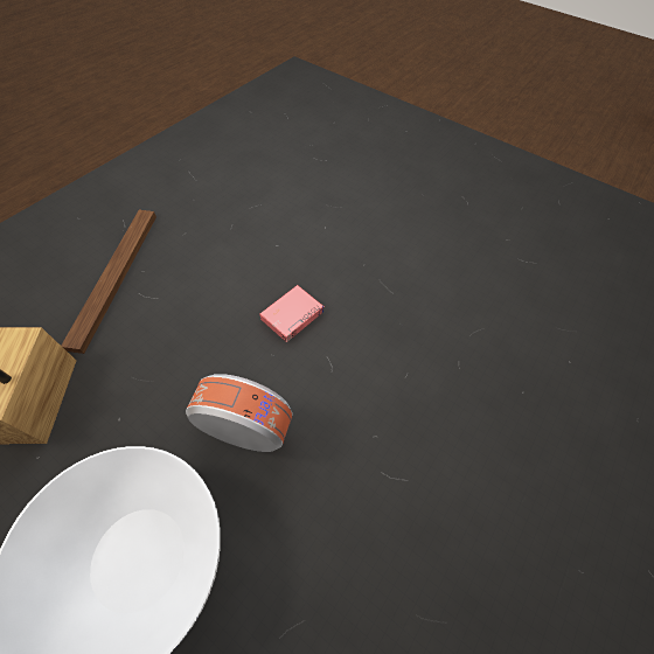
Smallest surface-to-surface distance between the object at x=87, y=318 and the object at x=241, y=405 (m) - 0.152 meters
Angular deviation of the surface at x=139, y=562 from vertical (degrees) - 90 deg
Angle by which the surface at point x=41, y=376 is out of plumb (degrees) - 0 deg
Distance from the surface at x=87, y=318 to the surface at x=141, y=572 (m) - 0.257 meters
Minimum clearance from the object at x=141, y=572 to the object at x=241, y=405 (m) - 0.031 meters
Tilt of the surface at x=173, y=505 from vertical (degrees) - 52 deg
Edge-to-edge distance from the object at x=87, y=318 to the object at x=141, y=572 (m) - 0.143 meters
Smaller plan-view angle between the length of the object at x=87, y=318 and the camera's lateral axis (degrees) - 83 deg
